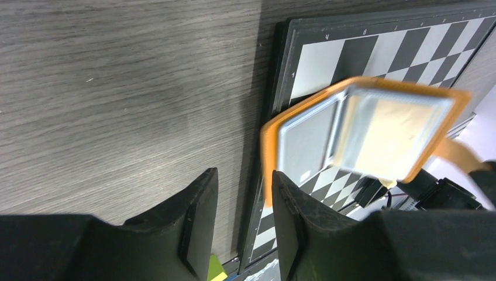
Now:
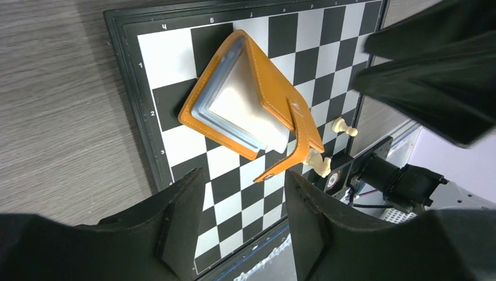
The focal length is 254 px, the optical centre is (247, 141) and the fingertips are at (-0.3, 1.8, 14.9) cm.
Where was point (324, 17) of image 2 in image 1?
[447, 32]
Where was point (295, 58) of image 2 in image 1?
[406, 72]
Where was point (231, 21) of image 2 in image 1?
[378, 34]
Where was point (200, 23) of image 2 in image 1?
[354, 35]
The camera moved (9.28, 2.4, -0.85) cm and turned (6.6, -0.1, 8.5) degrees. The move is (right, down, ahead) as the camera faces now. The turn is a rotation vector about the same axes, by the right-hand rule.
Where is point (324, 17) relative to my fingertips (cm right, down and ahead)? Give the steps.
Same point in image 1: (447, 32)
Lens distortion: small
With the camera's turn undone = (447, 32) rotated by (-6.6, 0.1, -8.5) degrees = (423, 38)
Disparity in x = 423 - 324 = 99 px
Pixels from centre = 423 - 247 = 176 px
Depth = (focal length * move right - pixels from centre * move ahead) / disparity = (254 * 9.28 - 176 * (-0.85)) / 99 = (2357.12 - (-149.6)) / 99 = 2506.72 / 99 = 25.3 cm
Right of the camera = (x - centre x) * depth / focal length = (324 - 247) * 25.3 / 254 = 7.7 cm
Down from the camera = (y - centre y) * depth / focal length = (17 - 141) * 25.3 / 254 = -12.4 cm
From the fingertips = (right, down, depth) - fingertips = (7.7, -12.4, 25.3) - (-0.3, 1.8, 14.9) = (8.0, -14.2, 10.4) cm
Between the fingers? no
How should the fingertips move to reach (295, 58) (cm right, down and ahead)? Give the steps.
Same point in image 1: (406, 72)
Lens distortion: small
With the camera's turn undone = (406, 72) rotated by (-6.6, 0.1, -8.5) degrees = (393, 81)
Disparity in x = 393 - 295 = 98 px
Pixels from centre = 393 - 247 = 146 px
Depth = (focal length * move right - pixels from centre * move ahead) / disparity = (254 * 9.28 - 146 * (-0.85)) / 98 = (2357.12 - (-124.1)) / 98 = 2481.22 / 98 = 25.3 cm
Right of the camera = (x - centre x) * depth / focal length = (295 - 247) * 25.3 / 254 = 4.8 cm
Down from the camera = (y - centre y) * depth / focal length = (58 - 141) * 25.3 / 254 = -8.3 cm
From the fingertips = (right, down, depth) - fingertips = (4.8, -8.3, 25.3) - (-0.3, 1.8, 14.9) = (5.1, -10.1, 10.4) cm
Between the fingers? no
